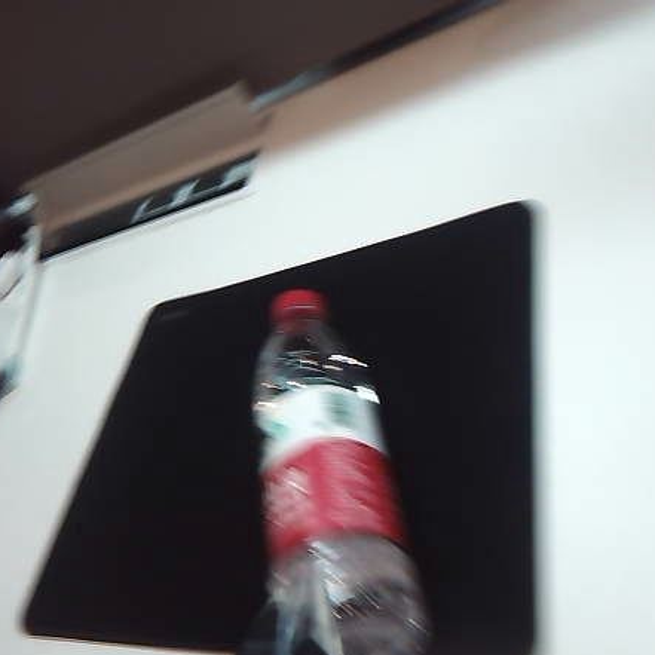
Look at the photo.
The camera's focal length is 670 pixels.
Operator: Give the along-axis distance from the fingertip plane to the bottle at <340, 565>. Measure in cm.
Robot: approximately 14 centimetres
